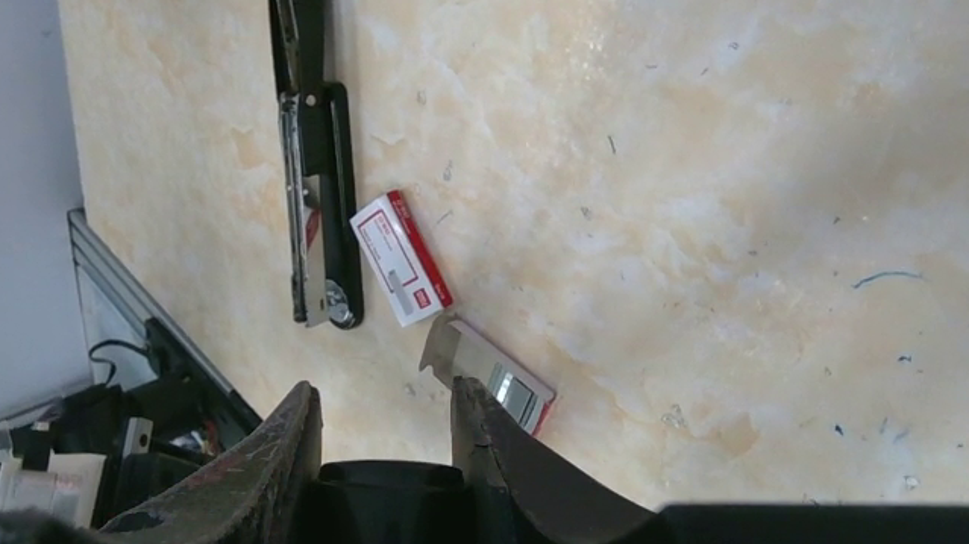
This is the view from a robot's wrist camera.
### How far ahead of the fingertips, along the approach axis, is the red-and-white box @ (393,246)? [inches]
6.6in

